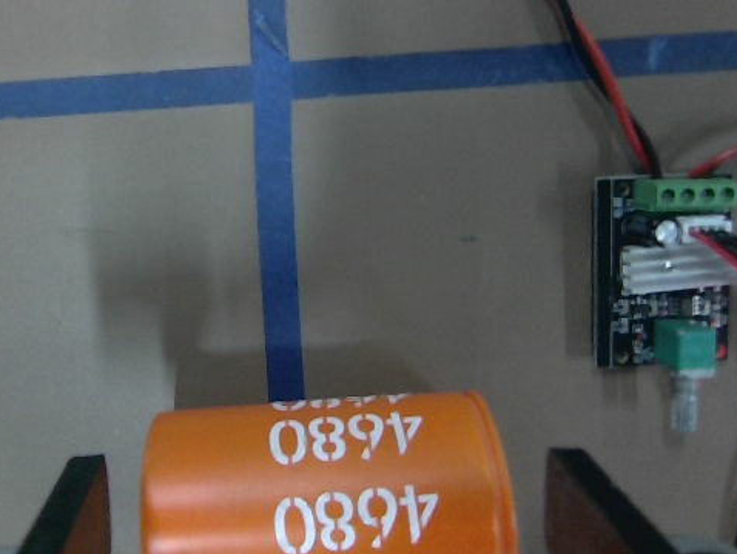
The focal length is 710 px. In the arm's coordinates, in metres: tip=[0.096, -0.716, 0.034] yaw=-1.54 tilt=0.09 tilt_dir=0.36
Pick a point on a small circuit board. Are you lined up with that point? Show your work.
Small circuit board: at (669, 287)
Spot straight below the gripper: (320, 469)
Error right in the picture ≈ 0.089 m
Error up in the picture ≈ 0.036 m
Picture right, in the arm's axes = (cos(yaw), sin(yaw)) = (cos(-1.54), sin(-1.54)) = (0.031, -1.000)
Picture up, in the arm's axes = (-sin(yaw), cos(yaw)) = (1.000, 0.031)
Move = error right * picture right + error up * picture up = 0.089 * (0.031, -1.000) + 0.036 * (1.000, 0.031) = (0.039, -0.088) m
New position = tip + move = (0.096, -0.716) + (0.039, -0.088) = (0.135, -0.804) m
Length of the move = sqrt(0.039^2 + (-0.088)^2) = 0.096 m
Lined up (within 0.02 m)? 0.096 >= 0.02, so no
